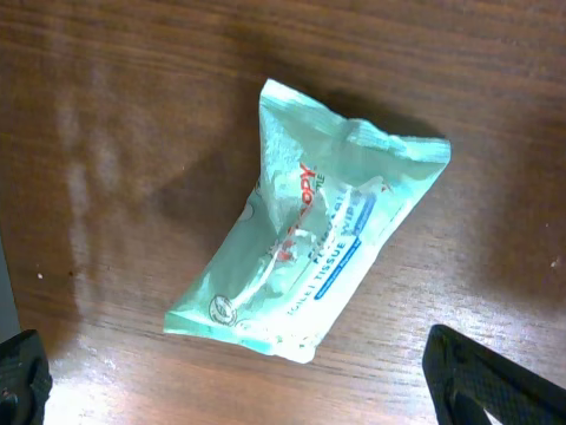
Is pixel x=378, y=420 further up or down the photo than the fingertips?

Down

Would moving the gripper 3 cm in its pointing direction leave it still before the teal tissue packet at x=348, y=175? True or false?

True

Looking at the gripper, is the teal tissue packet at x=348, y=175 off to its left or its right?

right

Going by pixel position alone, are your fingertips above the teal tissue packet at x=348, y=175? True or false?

False

